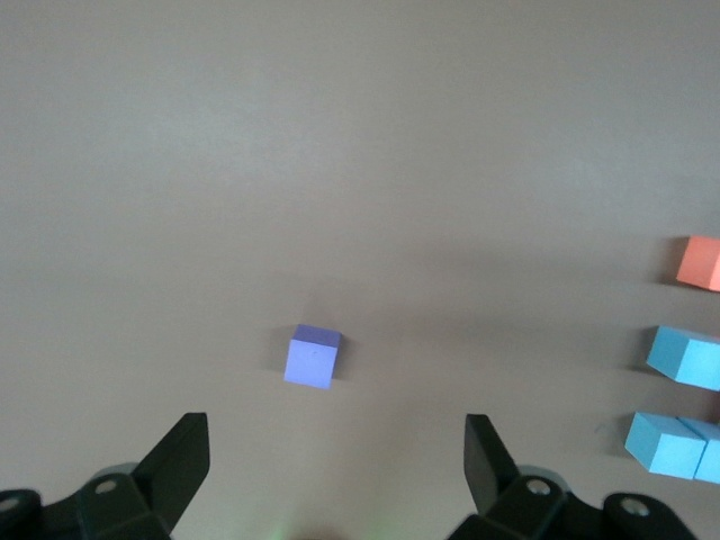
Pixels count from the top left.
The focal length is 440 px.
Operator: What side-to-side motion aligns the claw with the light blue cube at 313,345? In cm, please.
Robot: Left 5.5 cm
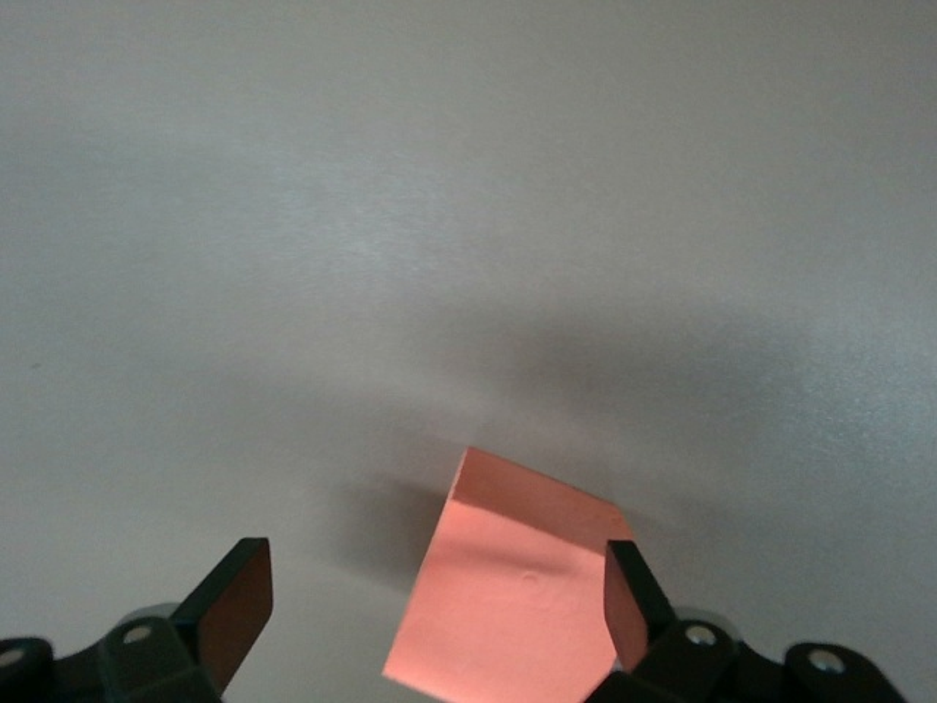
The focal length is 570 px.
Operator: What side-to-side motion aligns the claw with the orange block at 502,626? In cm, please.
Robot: Right 1.9 cm
